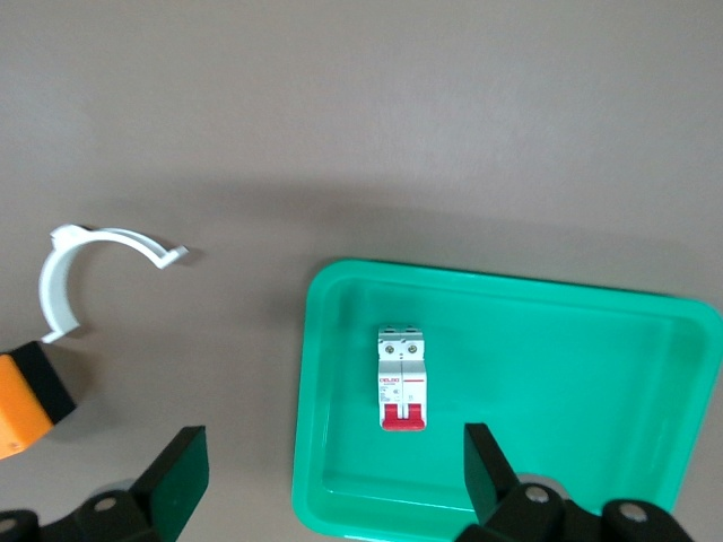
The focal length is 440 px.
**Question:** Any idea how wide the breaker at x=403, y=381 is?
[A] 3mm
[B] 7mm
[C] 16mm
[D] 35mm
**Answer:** D

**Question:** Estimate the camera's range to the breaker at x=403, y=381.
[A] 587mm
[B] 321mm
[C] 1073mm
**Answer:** B

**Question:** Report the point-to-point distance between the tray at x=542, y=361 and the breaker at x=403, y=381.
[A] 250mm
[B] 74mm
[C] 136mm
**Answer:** C

